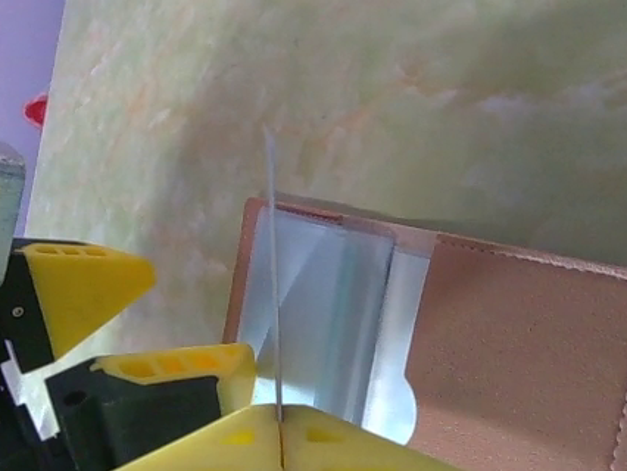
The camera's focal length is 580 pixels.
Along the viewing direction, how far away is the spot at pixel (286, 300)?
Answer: Around 21.4 centimeters.
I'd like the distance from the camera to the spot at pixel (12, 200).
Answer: Around 16.7 centimeters.
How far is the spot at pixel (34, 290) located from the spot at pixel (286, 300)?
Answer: ~12.3 centimeters
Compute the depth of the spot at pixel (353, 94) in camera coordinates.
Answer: It's roughly 21.0 centimeters from the lens.
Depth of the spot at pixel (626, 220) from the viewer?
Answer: That's 13.4 centimeters.
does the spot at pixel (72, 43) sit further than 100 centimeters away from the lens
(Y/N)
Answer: N
